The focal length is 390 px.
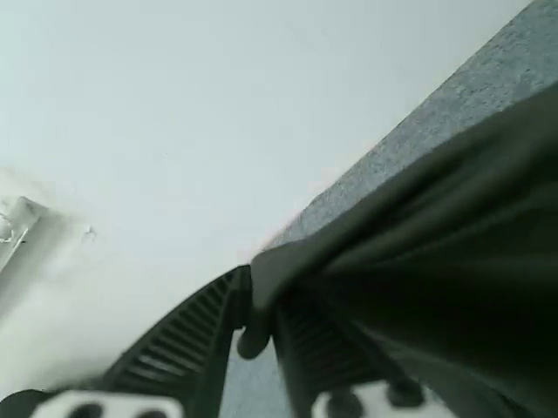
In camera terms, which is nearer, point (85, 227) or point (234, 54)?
point (234, 54)

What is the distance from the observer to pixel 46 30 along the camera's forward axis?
0.387 m

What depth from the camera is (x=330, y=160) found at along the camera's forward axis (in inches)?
18.29

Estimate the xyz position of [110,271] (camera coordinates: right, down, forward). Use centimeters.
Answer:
(-23.0, 8.4, 54.3)

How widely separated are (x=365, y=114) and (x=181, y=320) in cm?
37.8

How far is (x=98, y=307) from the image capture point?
0.575 m

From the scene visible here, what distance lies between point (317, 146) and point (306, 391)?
39.3 centimetres

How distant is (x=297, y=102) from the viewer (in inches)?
17.01

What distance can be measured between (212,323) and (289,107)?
1.188ft

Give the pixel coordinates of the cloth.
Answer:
(436, 243)

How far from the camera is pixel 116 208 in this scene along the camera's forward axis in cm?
49.9

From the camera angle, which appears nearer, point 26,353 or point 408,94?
point 408,94

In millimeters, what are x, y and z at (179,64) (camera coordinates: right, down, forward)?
(-103, -152, 412)

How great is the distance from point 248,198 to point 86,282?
0.866 ft

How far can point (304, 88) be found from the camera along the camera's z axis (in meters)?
0.425

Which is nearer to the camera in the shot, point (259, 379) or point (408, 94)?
point (259, 379)

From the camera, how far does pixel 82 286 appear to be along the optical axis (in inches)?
21.83

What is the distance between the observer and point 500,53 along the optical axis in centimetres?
38.0
